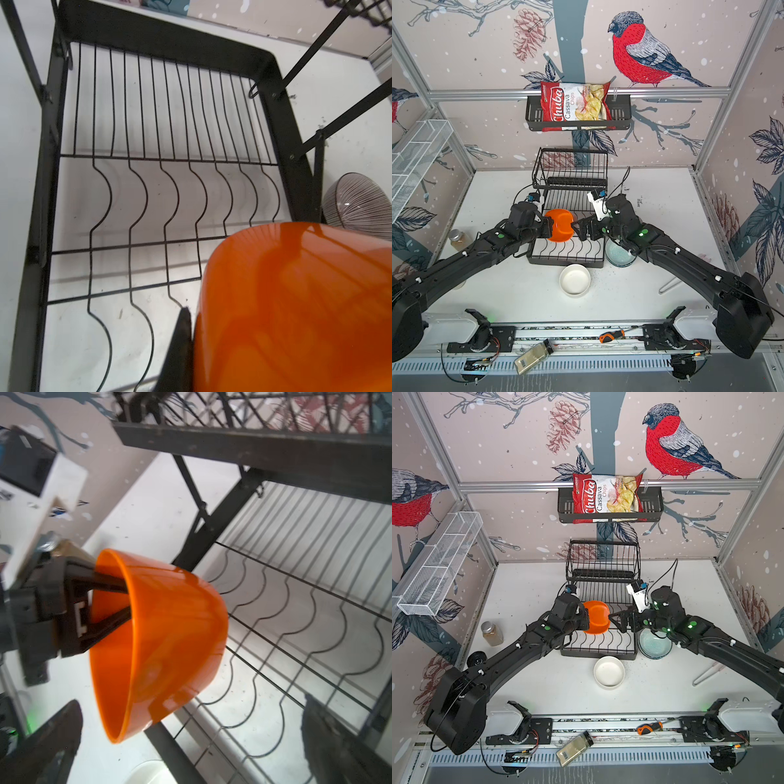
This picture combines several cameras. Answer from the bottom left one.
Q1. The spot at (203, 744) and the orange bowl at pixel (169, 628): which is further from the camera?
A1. the spot at (203, 744)

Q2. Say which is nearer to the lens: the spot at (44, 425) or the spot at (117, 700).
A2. the spot at (117, 700)

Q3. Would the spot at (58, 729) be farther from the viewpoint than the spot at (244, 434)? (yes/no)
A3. no

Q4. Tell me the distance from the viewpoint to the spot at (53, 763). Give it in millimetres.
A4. 77mm

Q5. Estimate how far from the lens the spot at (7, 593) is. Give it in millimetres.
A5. 127mm

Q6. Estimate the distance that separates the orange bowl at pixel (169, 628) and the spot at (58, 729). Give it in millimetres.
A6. 59mm

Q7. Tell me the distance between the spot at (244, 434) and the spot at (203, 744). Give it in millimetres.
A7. 288mm

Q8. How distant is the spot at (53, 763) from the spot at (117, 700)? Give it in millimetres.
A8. 102mm

